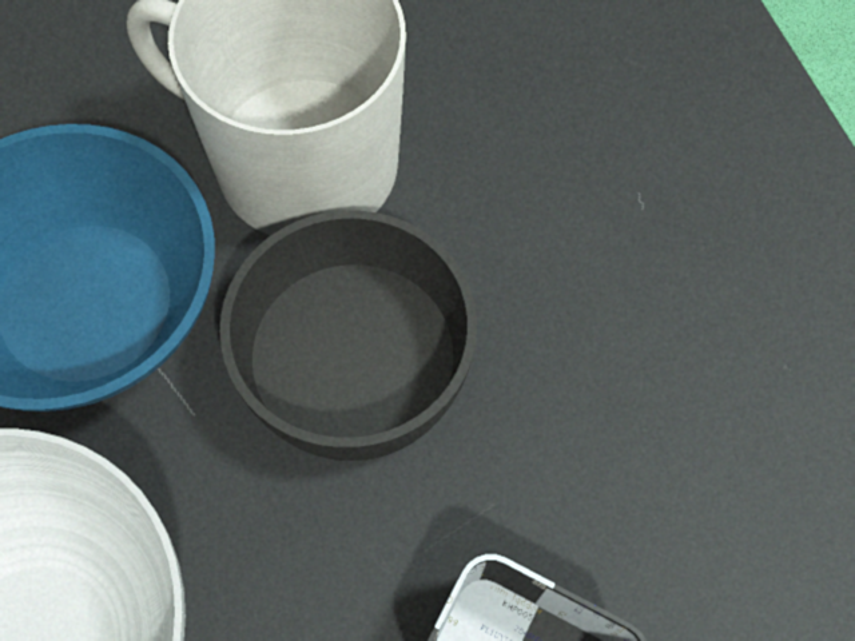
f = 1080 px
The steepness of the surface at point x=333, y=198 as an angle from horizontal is 88°.
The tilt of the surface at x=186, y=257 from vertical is 32°.
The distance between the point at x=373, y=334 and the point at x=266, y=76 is 144 mm.
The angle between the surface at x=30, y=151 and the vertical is 17°.
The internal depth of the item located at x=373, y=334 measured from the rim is 38 mm.
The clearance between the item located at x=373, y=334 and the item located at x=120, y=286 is 7 mm.
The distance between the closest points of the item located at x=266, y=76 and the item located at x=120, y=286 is 13 mm.
